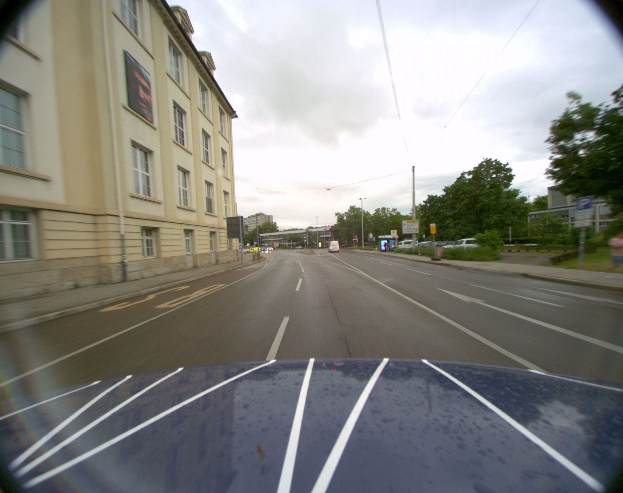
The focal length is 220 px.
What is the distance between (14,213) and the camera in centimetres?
789

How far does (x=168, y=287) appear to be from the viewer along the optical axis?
1012cm

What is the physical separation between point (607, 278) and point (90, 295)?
1931 centimetres

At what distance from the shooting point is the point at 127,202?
462 inches

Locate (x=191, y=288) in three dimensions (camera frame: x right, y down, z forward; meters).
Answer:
(-5.78, 1.85, 10.40)

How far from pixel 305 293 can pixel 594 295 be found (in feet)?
28.7

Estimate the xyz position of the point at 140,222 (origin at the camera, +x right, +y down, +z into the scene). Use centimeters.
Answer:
(-976, -151, 1235)

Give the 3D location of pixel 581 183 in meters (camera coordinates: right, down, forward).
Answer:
(18.57, -4.53, 15.13)

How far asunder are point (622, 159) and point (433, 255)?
1231 centimetres

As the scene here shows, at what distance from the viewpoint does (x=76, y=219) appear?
966 cm

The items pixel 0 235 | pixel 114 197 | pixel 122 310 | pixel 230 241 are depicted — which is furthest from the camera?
pixel 230 241

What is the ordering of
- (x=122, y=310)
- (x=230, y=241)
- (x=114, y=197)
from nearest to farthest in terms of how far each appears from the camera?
(x=122, y=310) → (x=114, y=197) → (x=230, y=241)

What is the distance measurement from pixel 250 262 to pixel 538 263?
23.2 metres

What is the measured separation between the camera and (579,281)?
791cm

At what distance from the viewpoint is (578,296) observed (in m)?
6.50

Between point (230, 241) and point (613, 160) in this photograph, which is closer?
point (613, 160)

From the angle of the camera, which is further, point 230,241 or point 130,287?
point 230,241

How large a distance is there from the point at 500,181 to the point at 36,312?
60.1 m

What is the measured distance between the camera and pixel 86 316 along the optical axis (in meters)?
6.43

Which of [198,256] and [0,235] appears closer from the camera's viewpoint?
[0,235]

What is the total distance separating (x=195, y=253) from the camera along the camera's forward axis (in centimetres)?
1798

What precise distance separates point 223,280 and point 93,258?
19.2 ft

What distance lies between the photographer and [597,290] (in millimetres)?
7205
